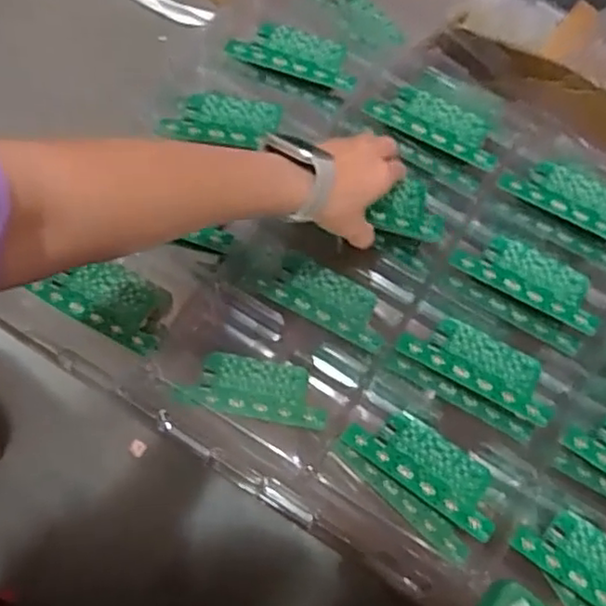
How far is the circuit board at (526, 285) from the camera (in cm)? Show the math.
Edge pixels: (456, 253), (597, 323)
True size ≈ 14.4 cm
Apparent size = √((597 − 456)² + (323 − 253)²) = 157 px
Focal length ≈ 650 px
Depth = focal length × true size ÷ apparent size = 650 × 14.4 ÷ 157 = 59.6 cm
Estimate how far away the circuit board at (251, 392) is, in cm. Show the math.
Edge pixels: (175, 389), (326, 415)
True size ≈ 13.6 cm
Apparent size = √((326 − 175)² + (415 − 389)²) = 153 px
Depth = focal length × true size ÷ apparent size = 650 × 13.6 ÷ 153 = 57.8 cm
